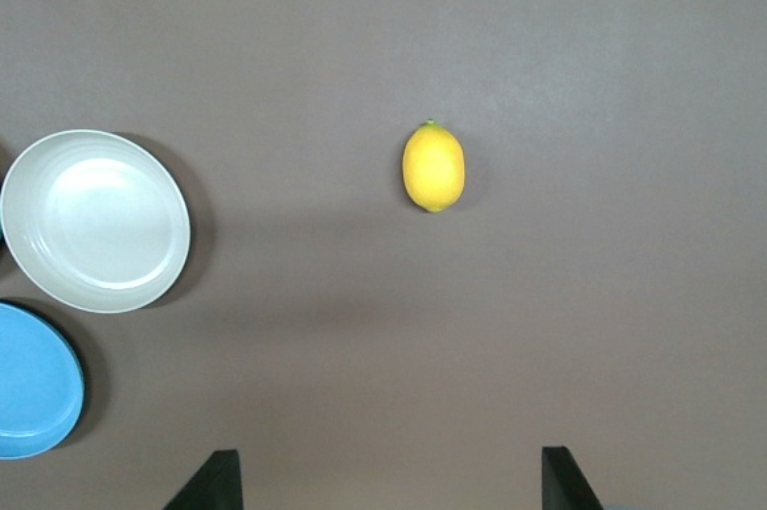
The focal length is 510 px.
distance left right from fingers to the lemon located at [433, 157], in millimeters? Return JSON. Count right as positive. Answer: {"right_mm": 20}
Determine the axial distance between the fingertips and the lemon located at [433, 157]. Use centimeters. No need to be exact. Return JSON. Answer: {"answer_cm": 35}
